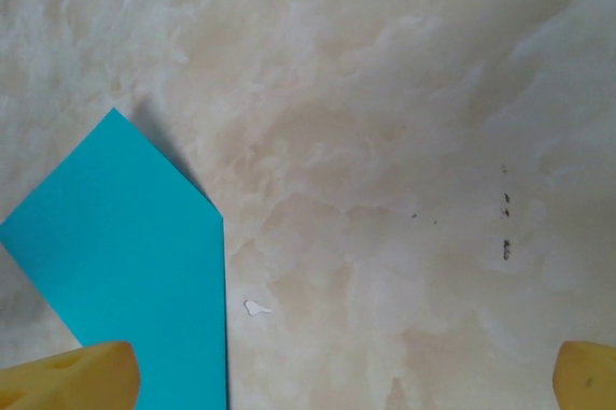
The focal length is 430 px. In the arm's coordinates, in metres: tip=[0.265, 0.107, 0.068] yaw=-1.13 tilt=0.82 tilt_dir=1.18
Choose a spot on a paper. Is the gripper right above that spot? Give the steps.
Paper: pixel (115, 239)
Spot straight below the gripper: (448, 326)
Gap right in the image ≈ -0.168 m
Gap up in the image ≈ 0.032 m
Image right, in the arm's axes = (cos(yaw), sin(yaw)) = (cos(-1.13), sin(-1.13)) = (0.427, -0.904)
Image up, in the arm's axes = (-sin(yaw), cos(yaw)) = (0.904, 0.427)
Move = gap right × image right + gap up × image up = -0.168 × (0.427, -0.904) + 0.032 × (0.904, 0.427) = (-0.043, 0.166) m
Target = tip + move = (0.265, 0.107) + (-0.043, 0.166) = (0.222, 0.273) m
Length of the move = √((-0.043)² + 0.166²) = 0.171 m
Lined up (within 0.02 m)? 0.171 ≥ 0.02, so no
